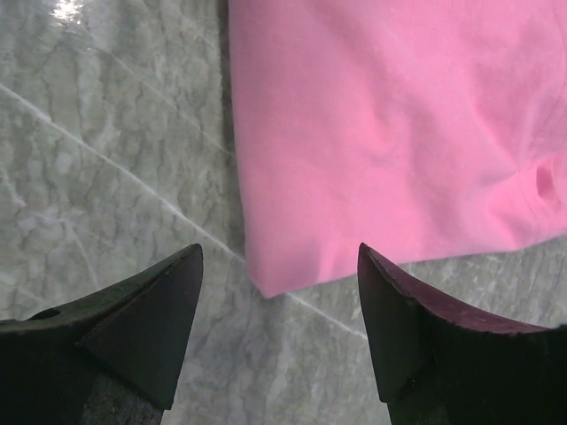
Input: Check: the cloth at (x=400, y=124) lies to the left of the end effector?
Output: nope
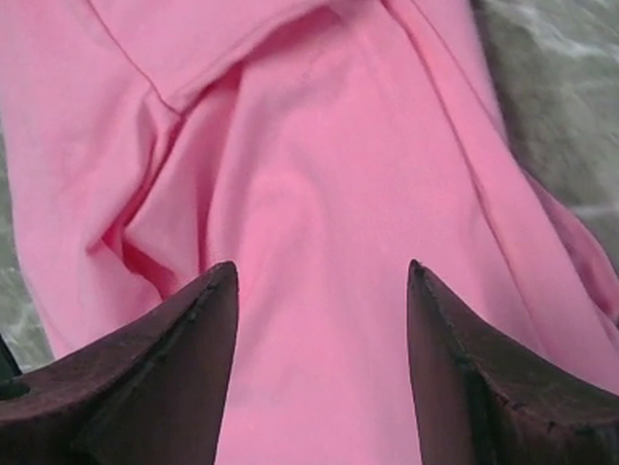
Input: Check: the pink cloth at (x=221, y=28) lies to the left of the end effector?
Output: yep
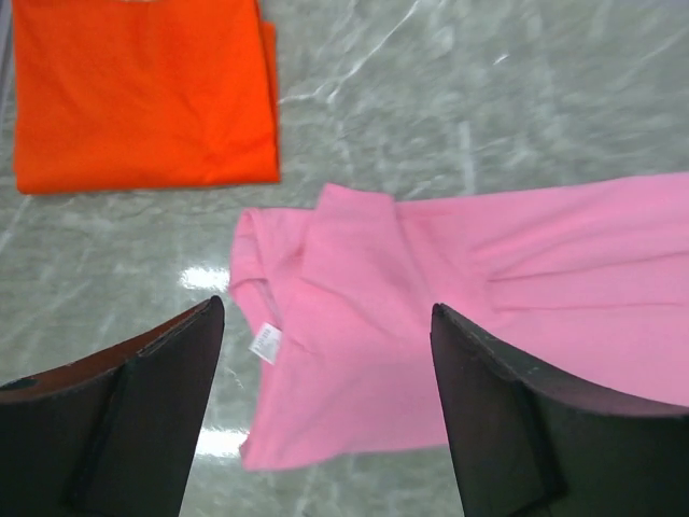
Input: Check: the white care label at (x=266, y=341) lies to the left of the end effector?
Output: yep
